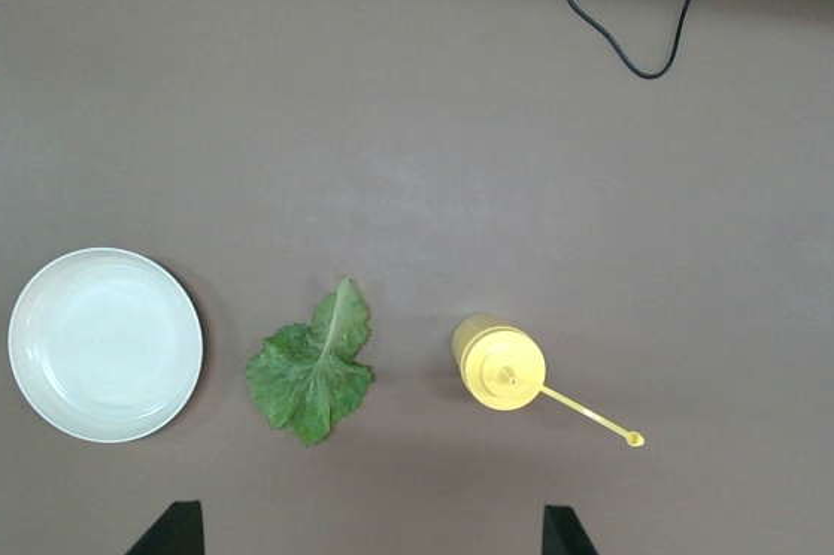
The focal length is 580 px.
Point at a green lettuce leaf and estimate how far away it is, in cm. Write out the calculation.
Pixel: (311, 367)
Edge pixels: (263, 413), (369, 330)
Size in pixels = sqrt((369 - 263)^2 + (413 - 330)^2) = 135 px
Real size ≈ 14.1 cm
Depth = focal length * real size / size in pixels = 580 * 14.1 / 135 = 60.6 cm
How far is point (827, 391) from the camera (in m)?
0.600
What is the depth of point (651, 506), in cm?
60.8
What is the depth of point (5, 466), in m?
0.612
